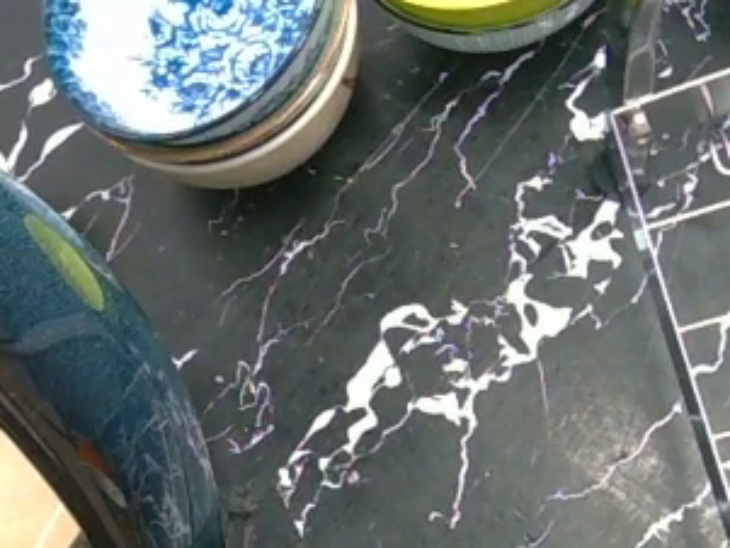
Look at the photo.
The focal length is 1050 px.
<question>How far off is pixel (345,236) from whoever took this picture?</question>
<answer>Maybe 0.451 m.</answer>
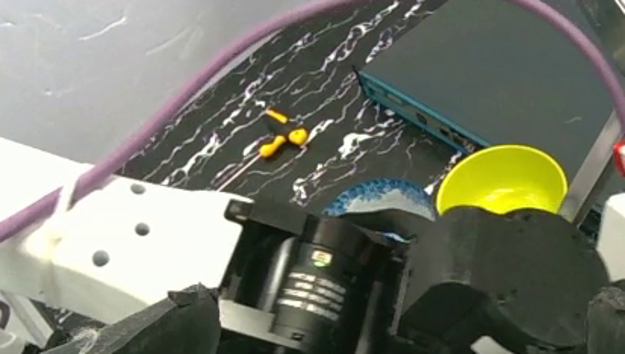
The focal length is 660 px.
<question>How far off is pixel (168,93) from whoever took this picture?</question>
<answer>Maybe 0.906 m.</answer>
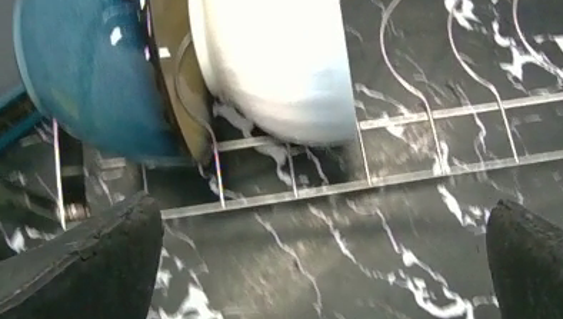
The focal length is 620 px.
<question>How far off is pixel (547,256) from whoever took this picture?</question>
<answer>Maybe 0.105 m.</answer>
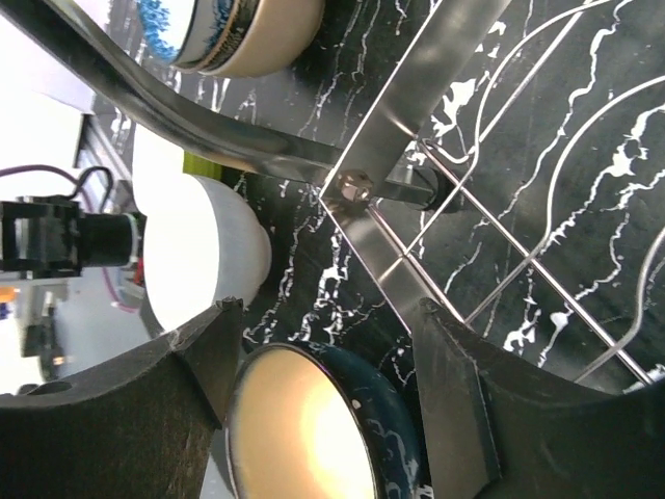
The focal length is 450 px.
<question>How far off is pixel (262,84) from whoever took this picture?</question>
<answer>Maybe 0.362 m.</answer>
